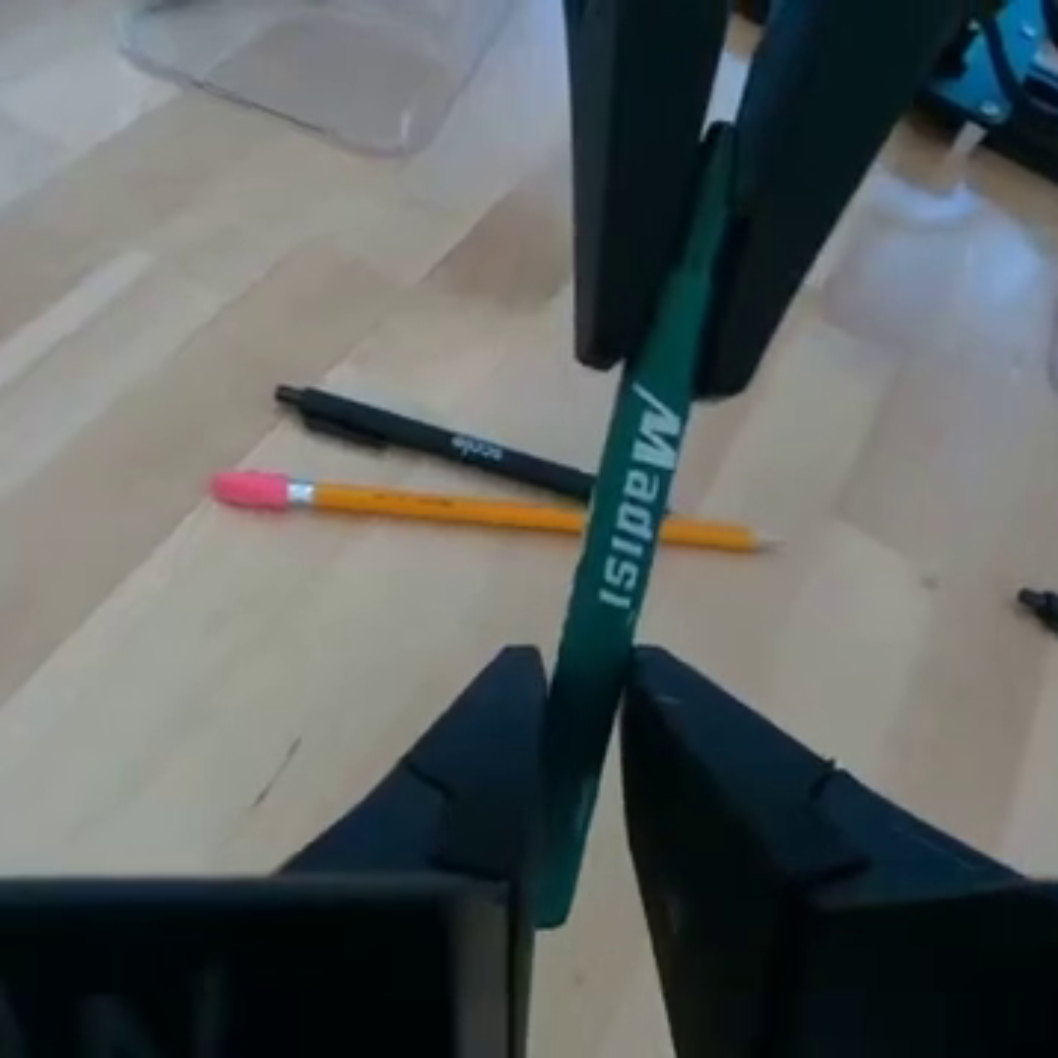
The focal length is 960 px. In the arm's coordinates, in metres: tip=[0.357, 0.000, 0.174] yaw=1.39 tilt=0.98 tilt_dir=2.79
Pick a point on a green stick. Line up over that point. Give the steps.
Green stick: at (619, 533)
Going straight down, the gripper lands at: (584, 707)
Offset right in the image ≈ -0.003 m
Offset up in the image ≈ 0.008 m
Image right, in the arm's axes = (cos(yaw), sin(yaw)) = (cos(1.39), sin(1.39)) = (0.180, 0.984)
Image up, in the arm's axes = (-sin(yaw), cos(yaw)) = (-0.984, 0.180)
Move = offset right × image right + offset up × image up = -0.003 × (0.180, 0.984) + 0.008 × (-0.984, 0.180) = (-0.008, -0.002) m
Goal = tip + move = (0.357, 0.000) + (-0.008, -0.002) = (0.349, -0.002) m
Length of the move = √((-0.008)² + (-0.002)²) = 0.008 m
Lined up already (within 0.02 m)? 0.008 < 0.02, so yes
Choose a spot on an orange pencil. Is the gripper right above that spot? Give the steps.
Orange pencil: at (489, 509)
Going straight down, the gripper lands at: (584, 707)
Offset right in the image ≈ 0.028 m (measured in the arm's xy plane; from this camera angle, the point appears left of the landing spot)
Offset up in the image ≈ 0.152 m
Image right, in the arm's axes = (cos(yaw), sin(yaw)) = (cos(1.39), sin(1.39)) = (0.180, 0.984)
Image up, in the arm's axes = (-sin(yaw), cos(yaw)) = (-0.984, 0.180)
Move = offset right × image right + offset up × image up = 0.028 × (0.180, 0.984) + 0.152 × (-0.984, 0.180) = (-0.145, 0.055) m
Goal = tip + move = (0.357, 0.000) + (-0.145, 0.055) = (0.212, 0.055) m
Length of the move = √((-0.145)² + 0.055²) = 0.155 m
Lined up (within 0.02 m)? 0.155 ≥ 0.02, so no
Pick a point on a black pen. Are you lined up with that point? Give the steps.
Black pen: at (427, 438)
Going straight down, the gripper lands at: (584, 707)
Offset right in the image ≈ 0.005 m (measured in the arm's xy plane; from this camera angle, the point appears left of the landing spot)
Offset up in the image ≈ 0.177 m
Image right, in the arm's axes = (cos(yaw), sin(yaw)) = (cos(1.39), sin(1.39)) = (0.180, 0.984)
Image up, in the arm's axes = (-sin(yaw), cos(yaw)) = (-0.984, 0.180)
Move = offset right × image right + offset up × image up = 0.005 × (0.180, 0.984) + 0.177 × (-0.984, 0.180) = (-0.173, 0.037) m
Goal = tip + move = (0.357, 0.000) + (-0.173, 0.037) = (0.184, 0.037) m
Length of the move = √((-0.173)² + 0.037²) = 0.177 m
Lined up (within 0.02 m)? 0.177 ≥ 0.02, so no
